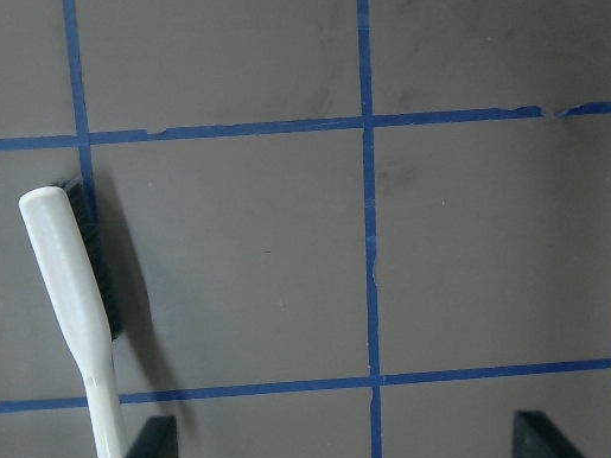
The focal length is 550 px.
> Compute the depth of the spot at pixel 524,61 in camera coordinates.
Roughly 47.0 cm from the viewpoint.
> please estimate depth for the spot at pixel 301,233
Somewhere near 49.1 cm.
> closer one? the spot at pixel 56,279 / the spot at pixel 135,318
The spot at pixel 56,279 is in front.
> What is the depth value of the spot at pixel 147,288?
The depth is 49.5 cm.
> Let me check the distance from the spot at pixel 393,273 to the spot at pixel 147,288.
They're about 22.3 cm apart.
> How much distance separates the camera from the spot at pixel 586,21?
Depth: 46.6 cm.
